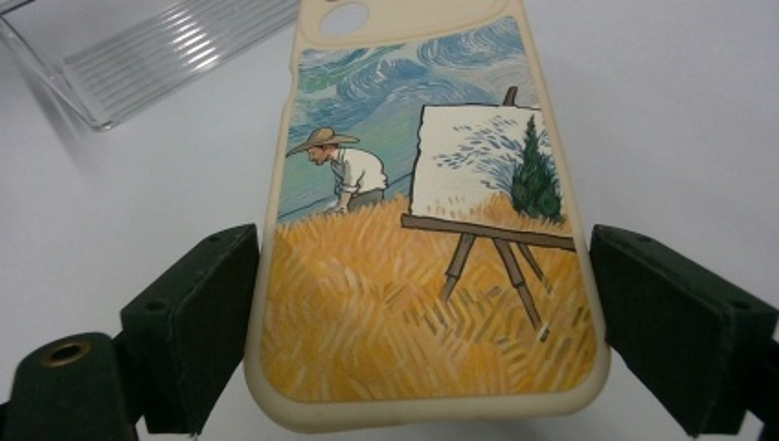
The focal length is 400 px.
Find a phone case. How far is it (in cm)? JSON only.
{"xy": [429, 320], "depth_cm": 8.1}
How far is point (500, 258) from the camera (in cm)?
8.4
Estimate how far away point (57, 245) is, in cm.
19.6
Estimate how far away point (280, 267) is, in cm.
8.9
